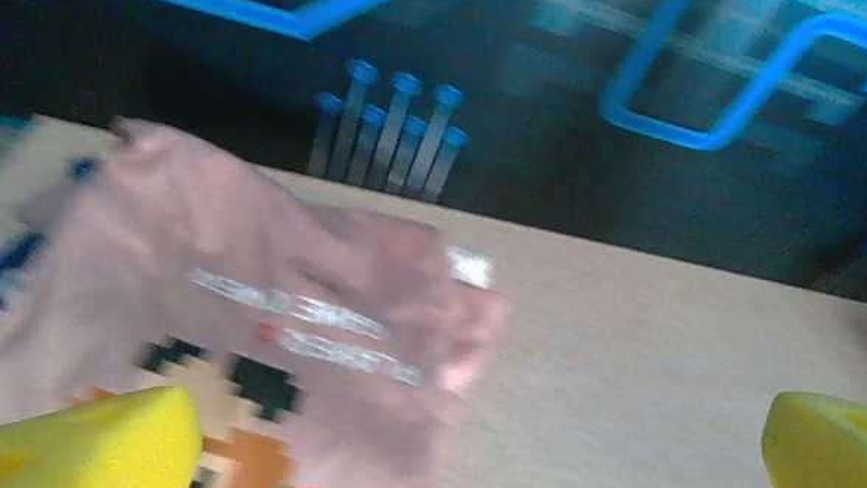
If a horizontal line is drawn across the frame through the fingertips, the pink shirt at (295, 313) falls above it.
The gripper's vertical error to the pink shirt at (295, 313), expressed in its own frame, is 13.9 centimetres down.
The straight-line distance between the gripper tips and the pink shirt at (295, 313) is 27.4 centimetres.
